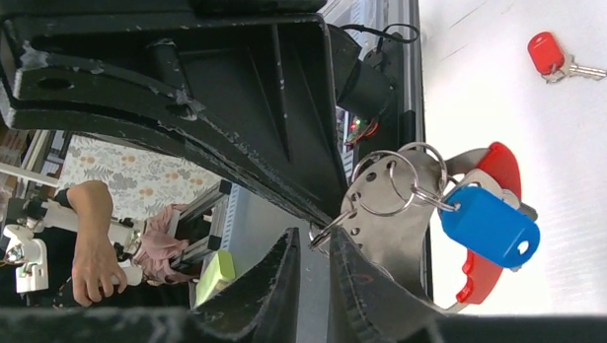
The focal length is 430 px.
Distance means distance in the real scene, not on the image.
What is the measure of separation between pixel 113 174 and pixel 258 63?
2623mm

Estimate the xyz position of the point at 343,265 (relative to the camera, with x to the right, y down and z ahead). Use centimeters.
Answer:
(1.0, 2.3, 10.3)

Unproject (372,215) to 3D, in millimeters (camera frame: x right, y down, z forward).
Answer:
(27, 17, 163)

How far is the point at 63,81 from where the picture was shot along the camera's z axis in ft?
0.38

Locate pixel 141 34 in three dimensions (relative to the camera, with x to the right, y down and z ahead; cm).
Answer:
(-4.5, -3.8, 12.1)

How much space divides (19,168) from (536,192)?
2.83m

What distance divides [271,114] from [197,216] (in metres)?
0.92

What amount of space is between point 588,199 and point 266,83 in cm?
26.3

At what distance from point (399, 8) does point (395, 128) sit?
200 millimetres

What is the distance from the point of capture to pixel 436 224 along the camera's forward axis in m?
0.41

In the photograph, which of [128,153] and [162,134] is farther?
[128,153]

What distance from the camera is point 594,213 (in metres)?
0.29

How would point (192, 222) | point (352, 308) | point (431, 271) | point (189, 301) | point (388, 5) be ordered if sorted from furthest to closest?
1. point (189, 301)
2. point (192, 222)
3. point (388, 5)
4. point (431, 271)
5. point (352, 308)

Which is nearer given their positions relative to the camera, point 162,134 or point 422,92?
point 162,134

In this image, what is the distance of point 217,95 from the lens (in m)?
0.15

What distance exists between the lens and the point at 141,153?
2.64 meters

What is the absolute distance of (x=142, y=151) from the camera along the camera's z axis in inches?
104.12

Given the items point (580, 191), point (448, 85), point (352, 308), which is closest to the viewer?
point (352, 308)

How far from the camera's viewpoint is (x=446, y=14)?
0.51 metres

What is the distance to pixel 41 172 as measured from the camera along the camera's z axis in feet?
8.48

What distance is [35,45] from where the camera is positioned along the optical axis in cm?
10.6

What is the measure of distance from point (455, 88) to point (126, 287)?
3.128 feet

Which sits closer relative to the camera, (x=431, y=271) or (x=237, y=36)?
(x=237, y=36)
